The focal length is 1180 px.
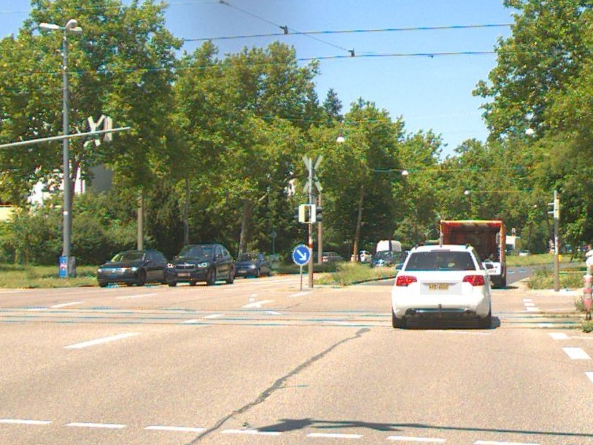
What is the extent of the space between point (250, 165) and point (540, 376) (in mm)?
67953

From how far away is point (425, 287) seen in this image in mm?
19327

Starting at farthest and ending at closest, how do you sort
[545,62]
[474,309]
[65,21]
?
[65,21]
[545,62]
[474,309]

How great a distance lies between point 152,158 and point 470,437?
5863cm

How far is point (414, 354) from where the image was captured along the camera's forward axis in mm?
15361

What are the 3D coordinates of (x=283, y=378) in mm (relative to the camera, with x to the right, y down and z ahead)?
(-141, 1620, 13000)

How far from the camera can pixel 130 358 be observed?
15495 mm

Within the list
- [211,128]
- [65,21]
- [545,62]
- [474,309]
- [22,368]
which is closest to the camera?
[22,368]

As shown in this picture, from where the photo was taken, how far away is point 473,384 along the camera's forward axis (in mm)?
11962

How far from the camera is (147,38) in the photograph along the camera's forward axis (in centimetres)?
6056

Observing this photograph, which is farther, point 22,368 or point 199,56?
point 199,56

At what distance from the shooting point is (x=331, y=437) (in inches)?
357

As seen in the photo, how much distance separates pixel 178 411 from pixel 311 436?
196 centimetres

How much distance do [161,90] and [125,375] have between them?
4789 cm

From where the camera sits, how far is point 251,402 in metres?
11.0

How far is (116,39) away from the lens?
58991mm

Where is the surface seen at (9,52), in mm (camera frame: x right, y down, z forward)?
(-13062, -7429, 56648)

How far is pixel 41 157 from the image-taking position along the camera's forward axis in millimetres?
56466

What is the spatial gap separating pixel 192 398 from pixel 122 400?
2.20 feet

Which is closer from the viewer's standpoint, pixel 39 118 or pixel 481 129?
pixel 481 129

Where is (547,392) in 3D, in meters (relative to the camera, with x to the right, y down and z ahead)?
(2.44, 1.58, 11.28)

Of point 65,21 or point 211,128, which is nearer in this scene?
point 65,21

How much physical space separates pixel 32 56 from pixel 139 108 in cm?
545
